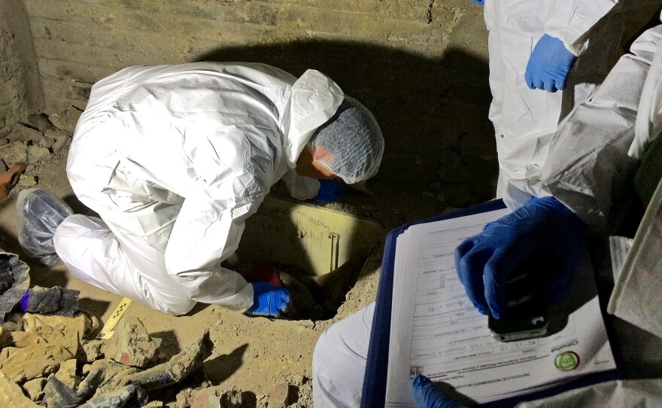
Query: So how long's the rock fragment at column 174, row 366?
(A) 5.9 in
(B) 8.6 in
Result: B
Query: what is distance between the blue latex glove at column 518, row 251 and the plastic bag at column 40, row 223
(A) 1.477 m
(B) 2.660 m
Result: A
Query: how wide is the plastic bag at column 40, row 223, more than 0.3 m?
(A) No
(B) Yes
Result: A
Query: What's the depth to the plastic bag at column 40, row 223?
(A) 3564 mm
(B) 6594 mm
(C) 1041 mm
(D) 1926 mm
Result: D
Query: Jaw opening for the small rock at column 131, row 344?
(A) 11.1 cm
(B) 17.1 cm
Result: A
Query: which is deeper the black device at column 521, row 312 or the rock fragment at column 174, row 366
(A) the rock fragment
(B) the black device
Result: A
